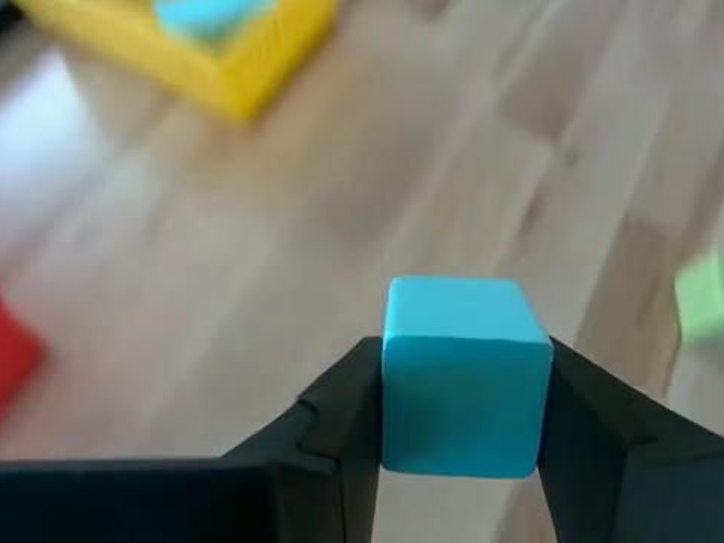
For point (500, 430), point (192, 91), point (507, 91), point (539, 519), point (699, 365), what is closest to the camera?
point (500, 430)

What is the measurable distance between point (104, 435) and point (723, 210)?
0.971ft

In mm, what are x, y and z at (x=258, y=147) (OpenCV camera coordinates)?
(-50, -61, 245)

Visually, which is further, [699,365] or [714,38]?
[714,38]

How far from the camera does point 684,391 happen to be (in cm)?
19.4

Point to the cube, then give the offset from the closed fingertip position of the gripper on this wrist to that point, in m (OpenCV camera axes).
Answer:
(465, 374), offset (-0.002, -0.002, -0.025)

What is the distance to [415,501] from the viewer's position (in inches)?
7.11

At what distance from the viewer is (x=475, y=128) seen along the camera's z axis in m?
0.25

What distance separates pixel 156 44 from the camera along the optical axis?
0.20 m

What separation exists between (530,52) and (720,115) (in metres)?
0.11

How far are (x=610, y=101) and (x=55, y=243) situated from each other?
0.28 metres

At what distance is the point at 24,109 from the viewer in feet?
0.84

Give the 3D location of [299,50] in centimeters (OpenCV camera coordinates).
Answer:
(-3.2, -11.5, 25.8)

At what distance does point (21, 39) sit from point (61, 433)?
20.9 cm

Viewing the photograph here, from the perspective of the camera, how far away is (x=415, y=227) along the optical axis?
0.23 metres

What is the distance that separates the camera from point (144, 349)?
206 millimetres

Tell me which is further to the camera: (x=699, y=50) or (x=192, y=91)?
(x=699, y=50)

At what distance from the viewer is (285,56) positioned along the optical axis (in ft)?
0.81
